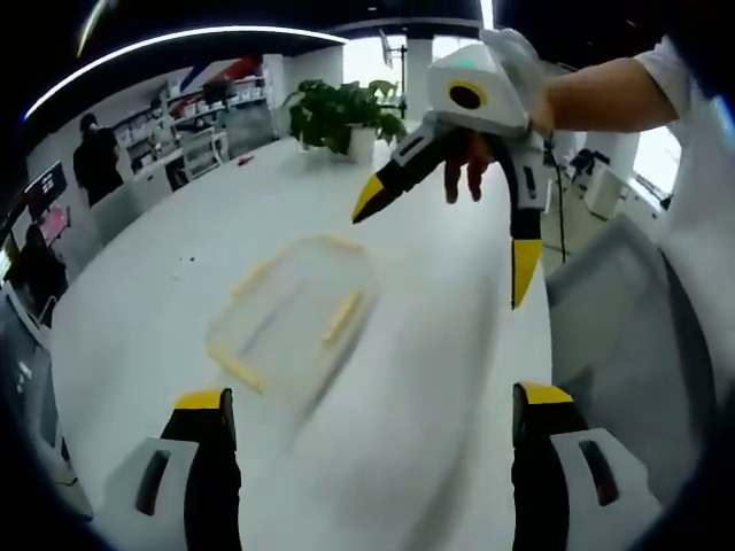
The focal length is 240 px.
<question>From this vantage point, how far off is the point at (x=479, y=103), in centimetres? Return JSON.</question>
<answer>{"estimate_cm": 12.5}</answer>
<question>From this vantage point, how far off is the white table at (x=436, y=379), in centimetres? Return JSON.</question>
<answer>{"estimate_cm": 22.4}</answer>
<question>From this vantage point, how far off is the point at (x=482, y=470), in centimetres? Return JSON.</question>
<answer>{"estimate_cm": 15.0}</answer>
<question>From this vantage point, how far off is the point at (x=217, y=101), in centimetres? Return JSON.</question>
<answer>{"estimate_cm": 249.2}</answer>
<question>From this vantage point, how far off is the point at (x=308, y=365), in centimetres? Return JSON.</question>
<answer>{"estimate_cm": 23.5}</answer>
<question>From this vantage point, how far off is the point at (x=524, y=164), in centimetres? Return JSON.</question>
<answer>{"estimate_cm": 14.4}</answer>
